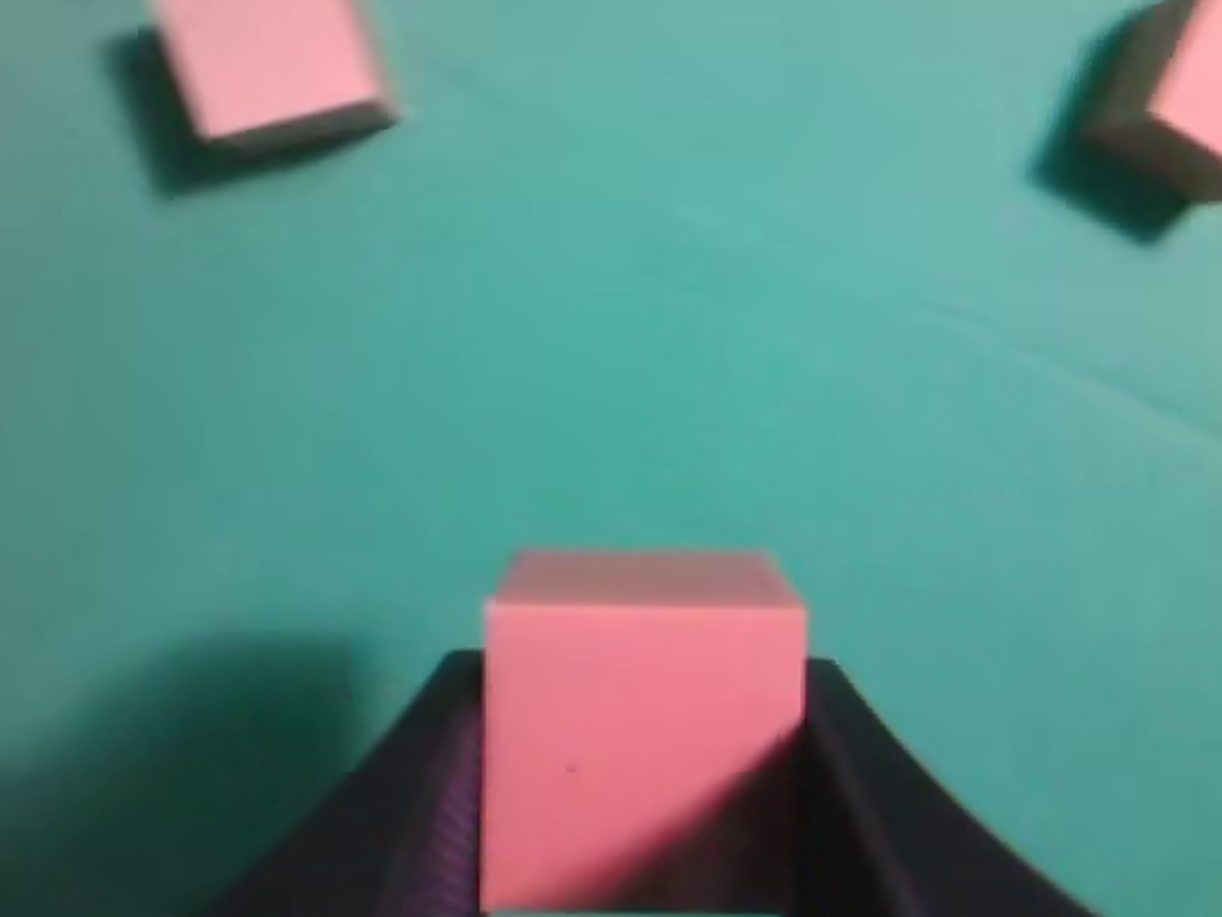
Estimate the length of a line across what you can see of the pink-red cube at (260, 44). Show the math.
Physical size ~ 3.3 cm
Endpoints: (175, 71), (361, 14)
Apparent size = sqrt((361 - 175)**2 + (71 - 14)**2) = 195 px
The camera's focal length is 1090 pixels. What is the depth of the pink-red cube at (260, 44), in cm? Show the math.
Distance from the camera = focal length * physical size / apparent size = 1090 * 3.3 / 195 = 18.4 cm
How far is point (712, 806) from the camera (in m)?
0.101
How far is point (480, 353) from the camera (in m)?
0.228
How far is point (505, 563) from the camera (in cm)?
23.4
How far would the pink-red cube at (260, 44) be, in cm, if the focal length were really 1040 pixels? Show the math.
Distance from the camera = focal length * physical size / apparent size = 1040 * 3.3 / 195 = 17.6 cm
